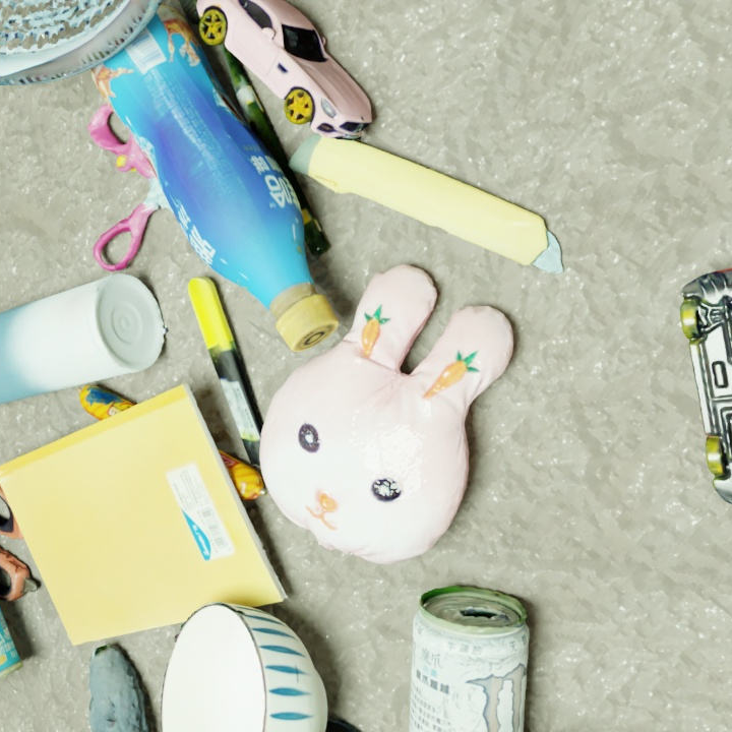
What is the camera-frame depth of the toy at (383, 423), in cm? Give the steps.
Edges: (431, 276), (304, 529)
Physical size across the line of sight ≈ 15.2 cm
Size in pixels = √((431 - 304)² + (529 - 276)²) = 283 px
Focal length ≈ 930 px
Distance from the camera = focal length × physical size / size in pixels = 930 × 15.2 / 283 = 50.0 cm
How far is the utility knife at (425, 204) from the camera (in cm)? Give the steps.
Edges: (296, 149), (561, 251)
Physical size across the line of sight ≈ 14.9 cm
Size in pixels = √((561 - 296)² + (251 - 149)²) = 284 px
Distance from the camera = focal length × physical size / size in pixels = 930 × 14.9 / 284 = 48.8 cm
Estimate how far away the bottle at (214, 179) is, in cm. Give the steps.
Edges: (109, 58), (297, 351)
Physical size across the line of sight ≈ 19.5 cm
Size in pixels = √((297 - 109)² + (351 - 58)²) = 348 px
Distance from the camera = focal length × physical size / size in pixels = 930 × 19.5 / 348 = 52.1 cm
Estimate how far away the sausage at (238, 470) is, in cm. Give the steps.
Edges: (79, 390), (264, 491)
Physical size across the line of sight ≈ 13.7 cm
Size in pixels = √((264 - 79)² + (491 - 390)²) = 211 px
Distance from the camera = focal length × physical size / size in pixels = 930 × 13.7 / 211 = 60.4 cm
